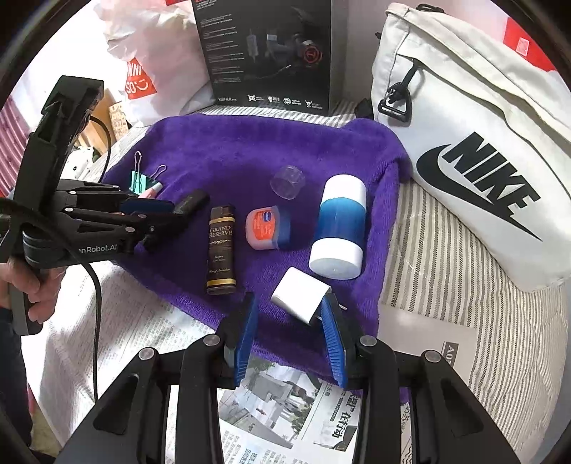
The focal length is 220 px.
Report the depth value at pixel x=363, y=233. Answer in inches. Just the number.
5.8
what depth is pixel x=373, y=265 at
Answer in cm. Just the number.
13.1
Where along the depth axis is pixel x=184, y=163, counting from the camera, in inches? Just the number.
9.5
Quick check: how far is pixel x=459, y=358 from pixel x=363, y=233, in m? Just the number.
0.128
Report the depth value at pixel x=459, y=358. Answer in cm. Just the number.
11.3
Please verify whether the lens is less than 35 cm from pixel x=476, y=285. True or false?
true
